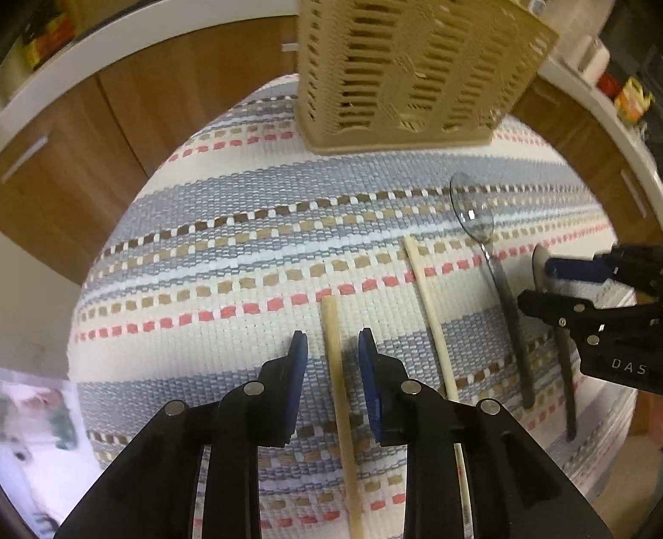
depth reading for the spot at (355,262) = 6 inches
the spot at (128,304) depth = 5 inches
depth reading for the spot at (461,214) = 7 inches
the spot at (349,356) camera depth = 5 inches
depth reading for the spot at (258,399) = 3 inches
